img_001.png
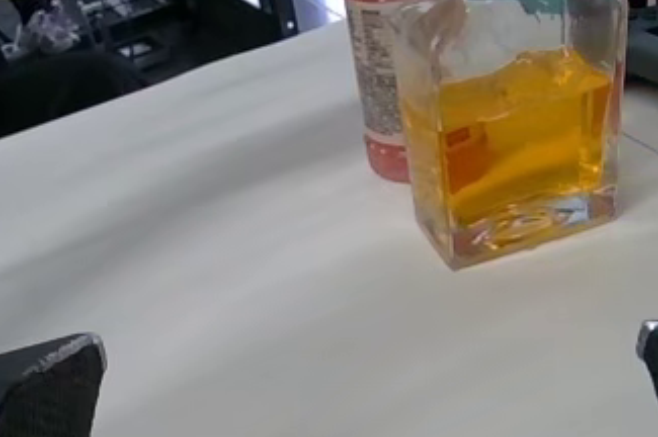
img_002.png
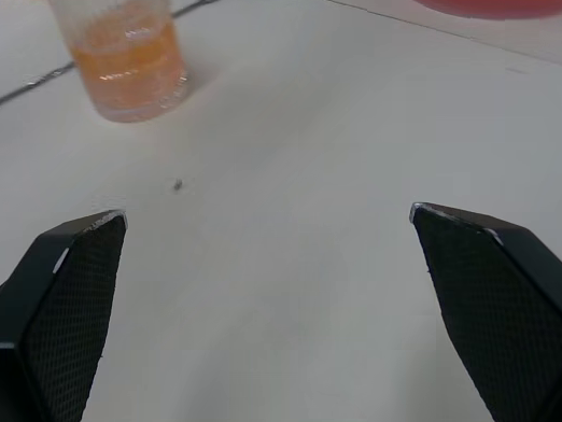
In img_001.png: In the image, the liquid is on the right.
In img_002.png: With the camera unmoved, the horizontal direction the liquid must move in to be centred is right.
